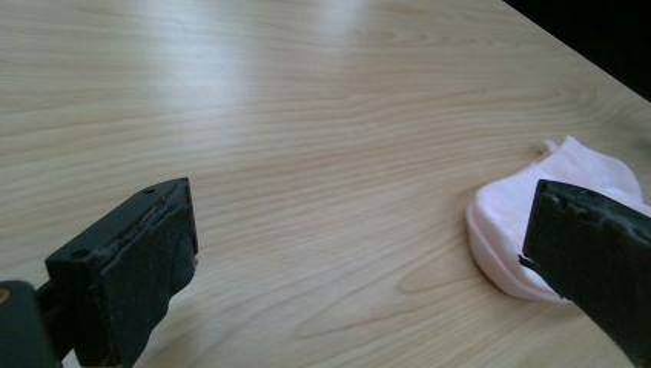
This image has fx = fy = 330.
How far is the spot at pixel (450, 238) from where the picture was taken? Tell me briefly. 17.3 cm from the camera.
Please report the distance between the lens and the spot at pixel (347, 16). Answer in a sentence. The camera is 32.3 cm from the spot at pixel (347, 16).
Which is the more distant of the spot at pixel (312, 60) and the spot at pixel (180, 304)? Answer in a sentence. The spot at pixel (312, 60) sits farther back.
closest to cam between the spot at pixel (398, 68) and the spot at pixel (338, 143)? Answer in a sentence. The spot at pixel (338, 143) is closer.
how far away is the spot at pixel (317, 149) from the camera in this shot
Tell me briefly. 18.5 cm or so.
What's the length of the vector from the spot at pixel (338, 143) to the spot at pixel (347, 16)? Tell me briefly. 19.1 cm or so.
